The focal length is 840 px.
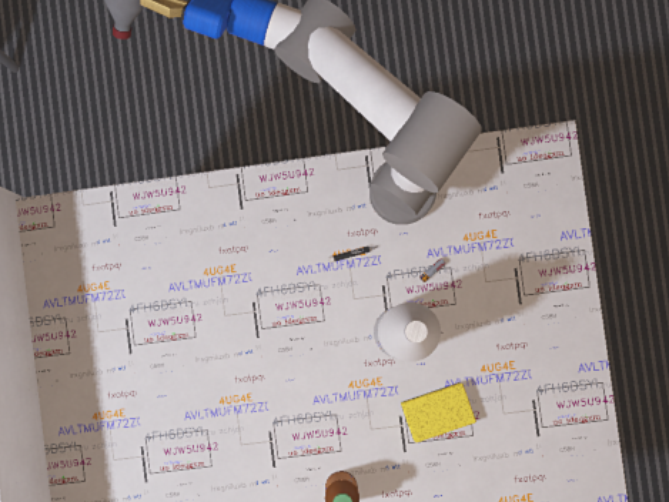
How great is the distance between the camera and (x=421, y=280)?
1477 mm

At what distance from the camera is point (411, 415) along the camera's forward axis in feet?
4.70

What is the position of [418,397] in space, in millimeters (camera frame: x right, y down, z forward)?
(145, 252, 1447)

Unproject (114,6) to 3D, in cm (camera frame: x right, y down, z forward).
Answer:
(-34.1, -37.9, 131.6)

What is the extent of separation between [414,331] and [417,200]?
0.768 feet

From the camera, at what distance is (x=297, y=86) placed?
2.49 m

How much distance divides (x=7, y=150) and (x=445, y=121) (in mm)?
1794

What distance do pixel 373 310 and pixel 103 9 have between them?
1518mm

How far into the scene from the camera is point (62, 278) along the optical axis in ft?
4.87

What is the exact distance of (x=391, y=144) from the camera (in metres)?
1.09

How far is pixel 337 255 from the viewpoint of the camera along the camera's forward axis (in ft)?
4.85

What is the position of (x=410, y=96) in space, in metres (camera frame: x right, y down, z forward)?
(0.098, -0.201, 1.129)

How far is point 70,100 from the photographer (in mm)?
2485

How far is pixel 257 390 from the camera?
4.808 feet

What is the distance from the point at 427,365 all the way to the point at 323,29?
0.59 m

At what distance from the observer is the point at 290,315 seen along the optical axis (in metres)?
1.48
